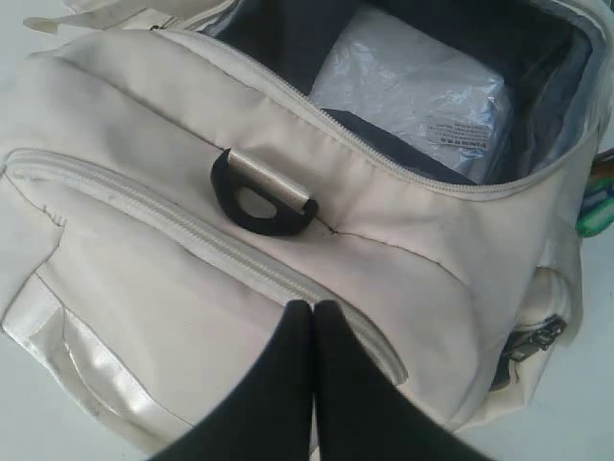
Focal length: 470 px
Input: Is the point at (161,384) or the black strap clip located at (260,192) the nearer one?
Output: black strap clip located at (260,192)
